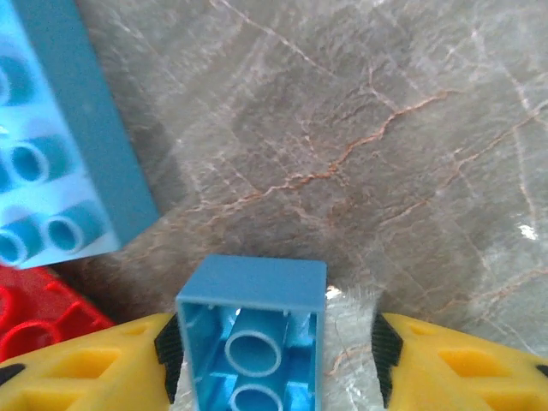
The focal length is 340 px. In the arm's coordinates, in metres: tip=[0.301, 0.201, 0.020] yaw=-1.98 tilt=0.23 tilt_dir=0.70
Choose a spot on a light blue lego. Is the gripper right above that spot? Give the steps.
Light blue lego: pixel (252, 312)
Spot straight below the gripper: (278, 328)
Gap right in the picture ≈ -0.004 m
Gap up in the picture ≈ 0.012 m
Picture right, in the arm's axes = (cos(yaw), sin(yaw)) = (cos(-1.98), sin(-1.98)) = (-0.398, -0.917)
Picture up, in the arm's axes = (-sin(yaw), cos(yaw)) = (0.917, -0.398)
Move = gap right × picture right + gap up × picture up = -0.004 × (-0.398, -0.917) + 0.012 × (0.917, -0.398) = (0.013, -0.001) m
Goal = tip + move = (0.301, 0.201) + (0.013, -0.001) = (0.314, 0.200) m
Distance to move = √(0.013² + (-0.001)²) = 0.013 m
Lined up (within 0.02 m)? 0.013 < 0.02, so yes
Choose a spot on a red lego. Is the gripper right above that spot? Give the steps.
Red lego: pixel (43, 312)
Spot straight below the gripper: (278, 328)
Gap right in the picture ≈ -0.063 m
Gap up in the picture ≈ 0.005 m
Picture right, in the arm's axes = (cos(yaw), sin(yaw)) = (cos(-1.98), sin(-1.98)) = (-0.398, -0.917)
Picture up, in the arm's axes = (-sin(yaw), cos(yaw)) = (0.917, -0.398)
Move = gap right × picture right + gap up × picture up = -0.063 × (-0.398, -0.917) + 0.005 × (0.917, -0.398) = (0.030, 0.056) m
Goal = tip + move = (0.301, 0.201) + (0.030, 0.056) = (0.331, 0.257) m
Distance to move = √(0.030² + 0.056²) = 0.064 m
Lined up (within 0.02 m)? 0.064 ≥ 0.02, so no
